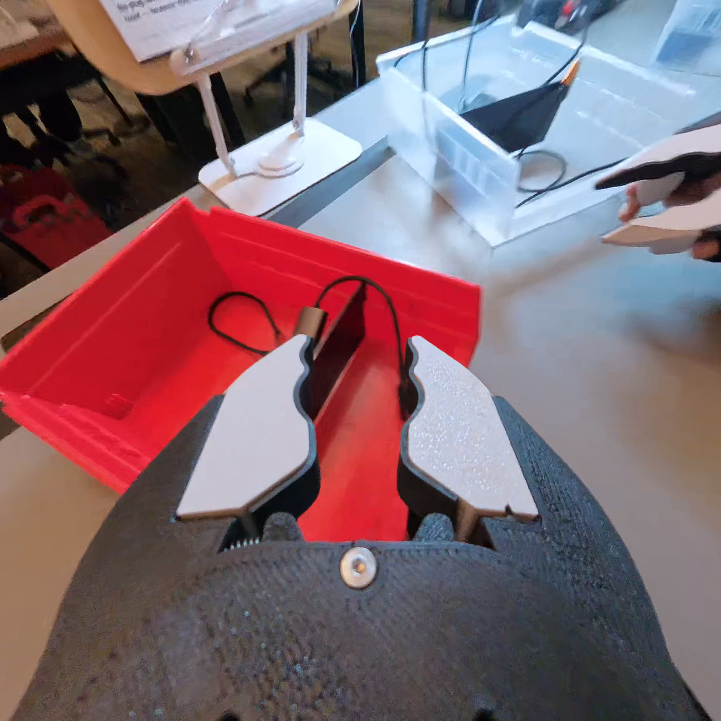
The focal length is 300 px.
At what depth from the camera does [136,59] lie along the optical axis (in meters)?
0.277

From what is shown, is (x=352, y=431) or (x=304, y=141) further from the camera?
(x=304, y=141)

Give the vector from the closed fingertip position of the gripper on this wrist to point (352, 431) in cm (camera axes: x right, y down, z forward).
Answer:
(-0.7, 7.3, 12.9)

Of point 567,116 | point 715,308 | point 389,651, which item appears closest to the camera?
point 389,651

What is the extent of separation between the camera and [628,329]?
299 mm

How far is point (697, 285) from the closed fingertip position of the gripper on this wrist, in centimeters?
39.8

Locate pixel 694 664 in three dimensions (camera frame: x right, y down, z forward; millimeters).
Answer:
(209, 191, 190)

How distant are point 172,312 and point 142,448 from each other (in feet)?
0.459

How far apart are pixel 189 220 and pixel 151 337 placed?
0.119 meters

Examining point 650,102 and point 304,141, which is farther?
point 304,141

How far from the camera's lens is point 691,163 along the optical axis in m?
0.233

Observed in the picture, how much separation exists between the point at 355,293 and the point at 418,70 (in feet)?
1.295

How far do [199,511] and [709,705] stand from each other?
0.323m

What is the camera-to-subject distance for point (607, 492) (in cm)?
23.7

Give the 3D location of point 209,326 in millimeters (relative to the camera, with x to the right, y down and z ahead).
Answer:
(-166, -37, 333)

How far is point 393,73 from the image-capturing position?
374 millimetres

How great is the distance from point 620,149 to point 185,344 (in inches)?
22.14

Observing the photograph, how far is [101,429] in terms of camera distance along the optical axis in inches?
9.26

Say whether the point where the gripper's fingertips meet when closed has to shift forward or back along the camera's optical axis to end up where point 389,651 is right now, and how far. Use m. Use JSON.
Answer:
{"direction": "back", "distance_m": 0.103}

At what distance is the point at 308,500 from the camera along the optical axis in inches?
2.98

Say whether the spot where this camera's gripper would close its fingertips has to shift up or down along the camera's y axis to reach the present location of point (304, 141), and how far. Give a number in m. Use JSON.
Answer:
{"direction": "up", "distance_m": 0.349}

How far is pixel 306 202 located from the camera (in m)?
0.429

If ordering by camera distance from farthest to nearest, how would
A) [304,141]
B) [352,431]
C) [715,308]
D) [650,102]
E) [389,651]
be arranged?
1. [304,141]
2. [650,102]
3. [715,308]
4. [352,431]
5. [389,651]

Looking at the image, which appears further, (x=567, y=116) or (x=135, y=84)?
(x=567, y=116)

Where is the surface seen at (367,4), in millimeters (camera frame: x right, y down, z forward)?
(65, -3354, 2848)

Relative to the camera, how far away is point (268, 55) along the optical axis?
2403 mm

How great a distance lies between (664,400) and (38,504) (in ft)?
1.823
